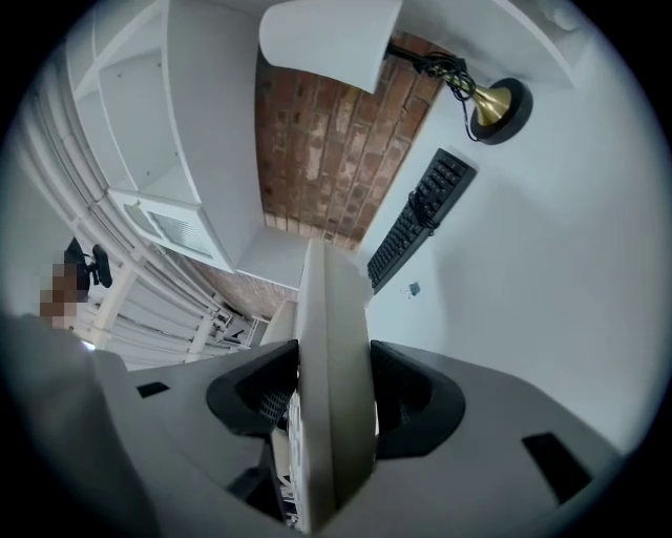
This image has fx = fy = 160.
<question>Please tell me the depth of point (253, 336) as seen from the camera. Report lengths in centimetres. Write numbers in words.</question>
<answer>Two hundred ninety-four centimetres.</answer>
<question>Range to point (399, 337), in centimetres? Write numbers in words.</question>
<answer>Thirty-four centimetres.</answer>
<question>Are the camera and point (213, 242) separated by more than 60 centimetres? (yes/no)</question>
<answer>No.</answer>
<question>How far does the camera sit from point (261, 331), in centimetres? Write numbers in words.</question>
<answer>Three hundred fourteen centimetres.</answer>
<question>Distance of point (339, 245) from the lens, in centimetres? Write numbers in words.</question>
<answer>Eighty-three centimetres.</answer>
<question>point (254, 199) further than 40 centimetres from cam
(yes/no)</question>
<answer>Yes.</answer>
